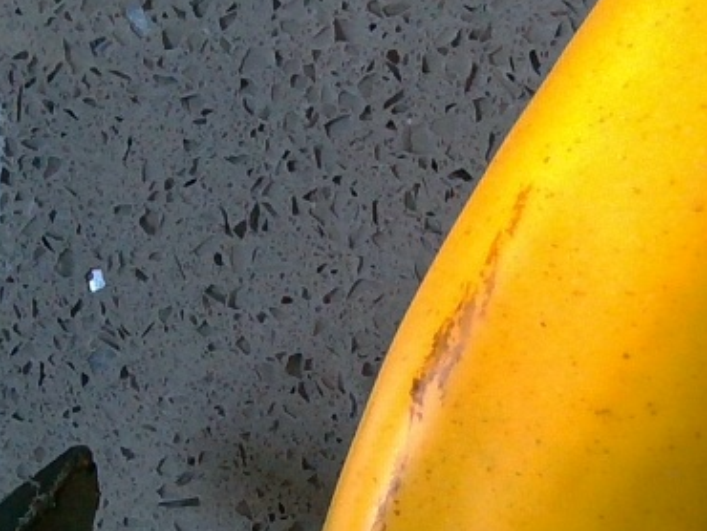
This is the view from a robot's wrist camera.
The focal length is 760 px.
The camera is separated from the spot at pixel <146, 134> by 10.9 cm.
The range from the camera to the spot at pixel <300, 132> is 10.6 cm.
From where the picture was taken, the spot at pixel <688, 33> is about 6.9 cm away.
Looking through the camera, the spot at pixel <427, 478> is about 7.1 cm away.
The spot at pixel <148, 214> sits deeper in the scene than the spot at pixel <671, 84>, by 4.1 cm.
Looking through the camera, the spot at pixel <593, 344> is about 6.7 cm away.
